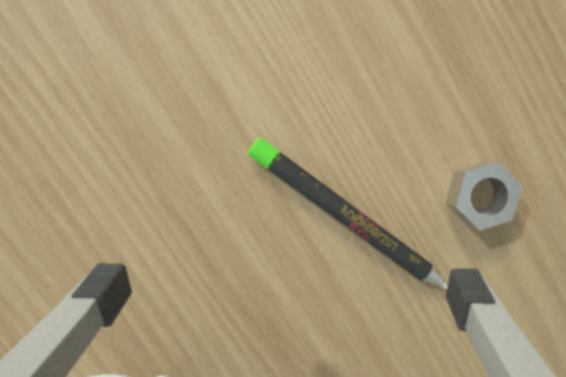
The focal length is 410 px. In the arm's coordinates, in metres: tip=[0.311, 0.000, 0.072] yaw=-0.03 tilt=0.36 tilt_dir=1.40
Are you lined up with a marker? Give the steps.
Marker: at (343, 212)
Spot straight below the gripper: (294, 226)
Error right in the picture: about 0.027 m
Error up in the picture: about 0.010 m
Picture right, in the arm's axes = (cos(yaw), sin(yaw)) = (cos(-0.03), sin(-0.03)) = (1.000, -0.030)
Picture up, in the arm's axes = (-sin(yaw), cos(yaw)) = (0.030, 1.000)
Move = error right * picture right + error up * picture up = 0.027 * (1.000, -0.030) + 0.010 * (0.030, 1.000) = (0.027, 0.009) m
Target = tip + move = (0.311, 0.000) + (0.027, 0.009) = (0.338, 0.009) m
Length of the move = sqrt(0.027^2 + 0.009^2) = 0.028 m
Lined up (within 0.02 m)? 0.028 >= 0.02, so no
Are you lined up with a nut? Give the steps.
Nut: at (499, 199)
Spot straight below the gripper: (294, 226)
Error right in the picture: about 0.113 m
Error up in the picture: about 0.016 m
Picture right, in the arm's axes = (cos(yaw), sin(yaw)) = (cos(-0.03), sin(-0.03)) = (1.000, -0.030)
Picture up, in the arm's axes = (-sin(yaw), cos(yaw)) = (0.030, 1.000)
Move = error right * picture right + error up * picture up = 0.113 * (1.000, -0.030) + 0.016 * (0.030, 1.000) = (0.113, 0.013) m
Target = tip + move = (0.311, 0.000) + (0.113, 0.013) = (0.424, 0.013) m
Length of the move = sqrt(0.113^2 + 0.013^2) = 0.114 m
Lined up (within 0.02 m)? 0.114 >= 0.02, so no
